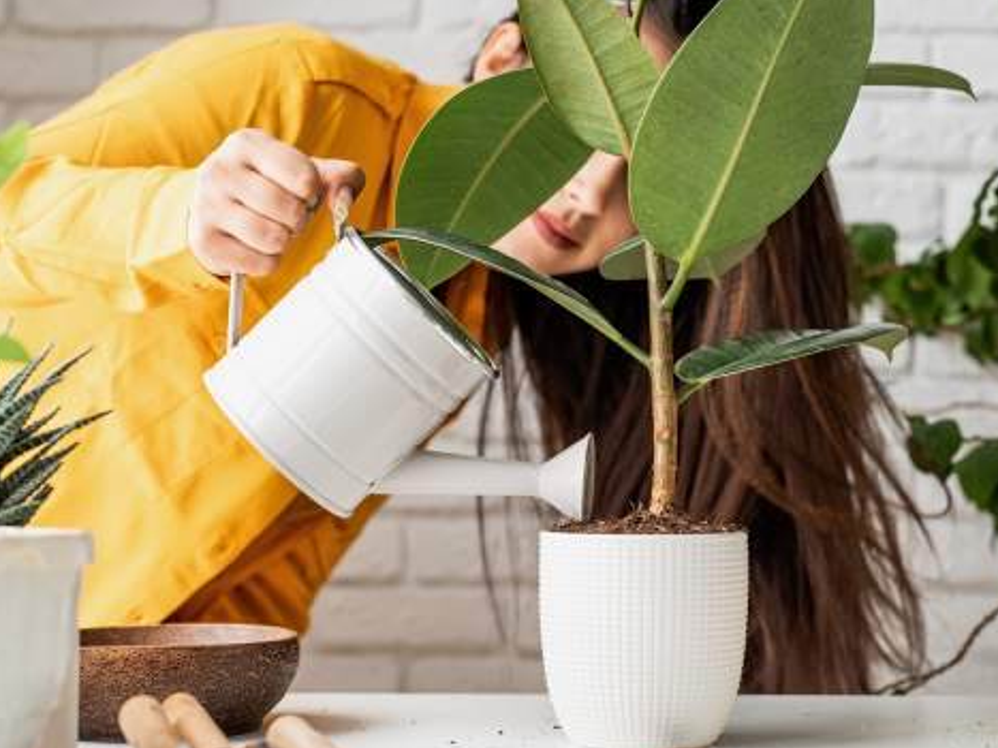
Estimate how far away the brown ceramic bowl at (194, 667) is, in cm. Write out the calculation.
Endpoints: (79, 687), (297, 674)
Physical size ≈ 12.0 cm
Size in the image = √((297 - 79)² + (687 - 674)²) = 218 px
Focal length ≈ 1570 px
Depth = focal length × physical size / size in the image = 1570 × 12.0 / 218 = 86.4 cm
